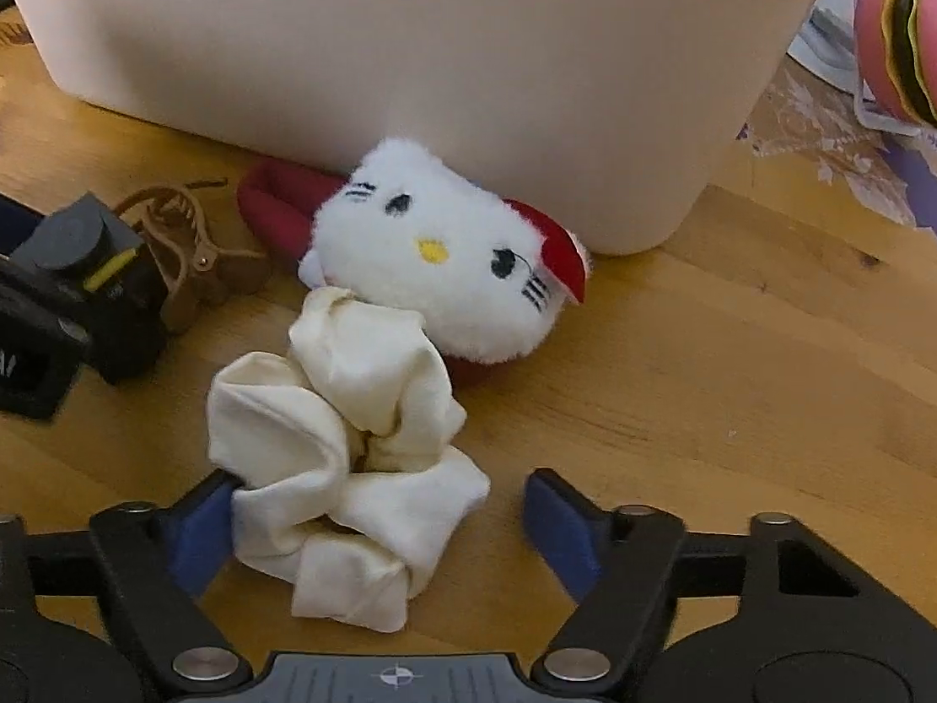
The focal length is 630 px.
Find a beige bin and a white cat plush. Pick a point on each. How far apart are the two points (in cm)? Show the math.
Beige bin: at (579, 64), depth: about 13.4 cm
White cat plush: at (406, 235), depth: about 14.9 cm
Difference across the image: about 5.7 cm
Depth difference = 14.9 - 13.4 = 1.5 cm
Total distance = sqrt(difference across the image^2 + depth difference^2) = sqrt(5.7^2 + 1.5^2) = 5.9 cm
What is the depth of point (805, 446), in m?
0.171
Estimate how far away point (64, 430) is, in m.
0.169
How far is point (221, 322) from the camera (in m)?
0.188
